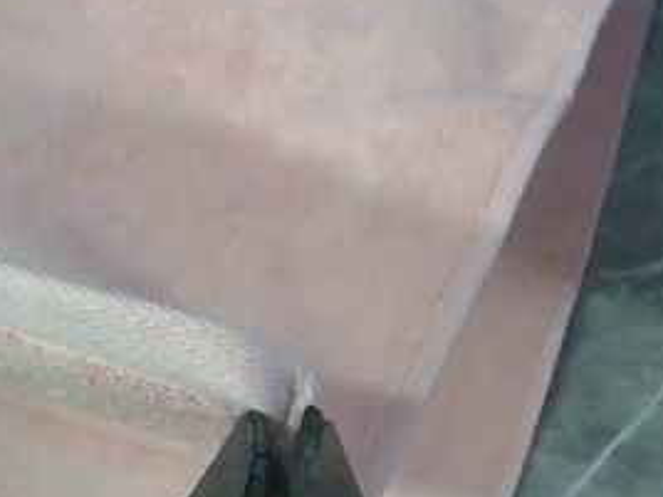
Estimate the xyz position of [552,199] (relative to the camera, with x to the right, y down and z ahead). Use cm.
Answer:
(8.0, -1.7, 35.5)

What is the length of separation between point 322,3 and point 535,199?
10.4cm

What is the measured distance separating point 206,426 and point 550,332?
0.731 feet

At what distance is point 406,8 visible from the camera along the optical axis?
1.119ft

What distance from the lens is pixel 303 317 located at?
269 millimetres

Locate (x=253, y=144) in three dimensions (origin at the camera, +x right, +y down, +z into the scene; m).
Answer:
(-0.026, -0.034, 0.324)

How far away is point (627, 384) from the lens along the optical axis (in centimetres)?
33.7

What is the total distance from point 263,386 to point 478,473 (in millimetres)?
221

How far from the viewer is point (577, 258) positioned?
0.349m

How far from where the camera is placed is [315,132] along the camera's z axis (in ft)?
1.056

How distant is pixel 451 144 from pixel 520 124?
0.074ft

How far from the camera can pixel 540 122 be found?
0.999ft

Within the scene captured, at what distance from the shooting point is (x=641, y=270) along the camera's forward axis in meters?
0.342

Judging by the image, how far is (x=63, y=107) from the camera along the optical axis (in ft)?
1.153

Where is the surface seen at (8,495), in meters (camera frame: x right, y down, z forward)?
(-0.137, 0.105, 0.404)

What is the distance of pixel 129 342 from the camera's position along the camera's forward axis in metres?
0.145

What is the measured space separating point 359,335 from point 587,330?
4.59 inches
